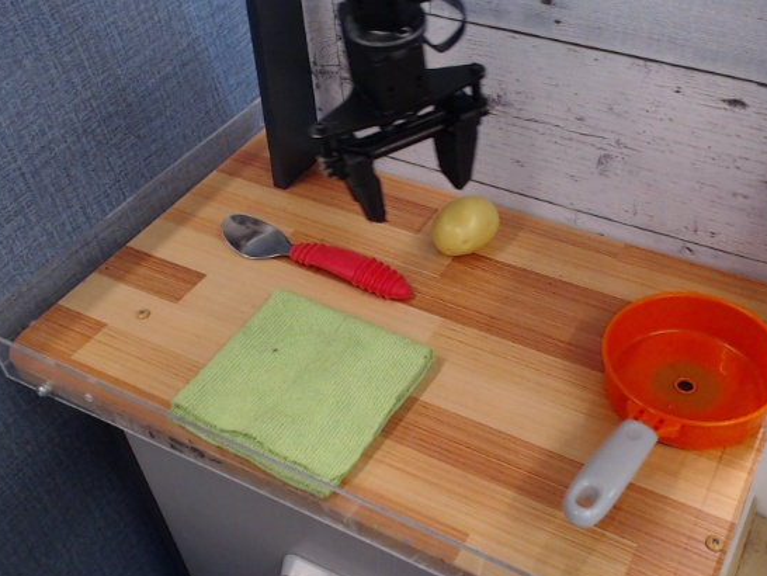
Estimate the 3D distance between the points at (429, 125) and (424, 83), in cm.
3.1
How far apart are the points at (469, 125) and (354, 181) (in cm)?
7.2
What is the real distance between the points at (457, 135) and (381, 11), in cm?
8.8
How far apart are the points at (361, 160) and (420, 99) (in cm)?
4.5
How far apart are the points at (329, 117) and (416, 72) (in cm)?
5.3
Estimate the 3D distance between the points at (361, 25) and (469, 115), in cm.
8.2
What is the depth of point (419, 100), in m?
0.451
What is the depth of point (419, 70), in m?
0.439
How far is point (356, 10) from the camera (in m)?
0.412
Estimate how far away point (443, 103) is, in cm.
48.3
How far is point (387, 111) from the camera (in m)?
0.446
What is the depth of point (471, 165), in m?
0.496
